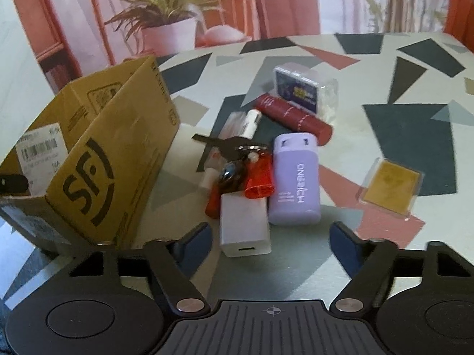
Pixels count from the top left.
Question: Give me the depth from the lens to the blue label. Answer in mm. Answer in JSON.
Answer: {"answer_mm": 294}

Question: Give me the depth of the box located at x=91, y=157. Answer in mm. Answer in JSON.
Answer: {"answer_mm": 171}

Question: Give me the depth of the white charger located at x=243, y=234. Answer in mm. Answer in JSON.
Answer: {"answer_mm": 193}

